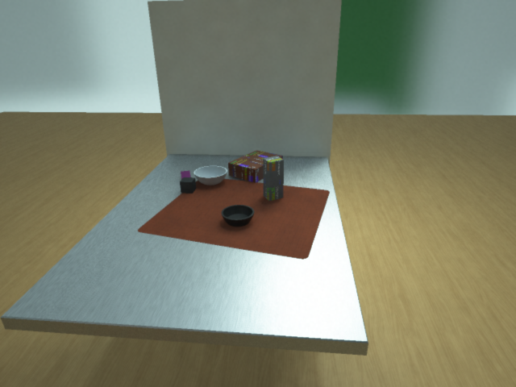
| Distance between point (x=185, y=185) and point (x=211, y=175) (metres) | 0.13 |
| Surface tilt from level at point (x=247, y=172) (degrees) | 90 |
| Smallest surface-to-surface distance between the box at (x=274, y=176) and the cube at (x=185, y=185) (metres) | 0.21 |
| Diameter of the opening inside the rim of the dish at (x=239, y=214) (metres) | 0.07 |
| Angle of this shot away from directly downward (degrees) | 65 |
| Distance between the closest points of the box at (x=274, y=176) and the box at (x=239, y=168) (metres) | 0.10 |
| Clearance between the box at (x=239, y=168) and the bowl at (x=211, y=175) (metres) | 0.02 |
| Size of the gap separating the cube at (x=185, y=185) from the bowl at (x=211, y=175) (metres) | 0.01 |
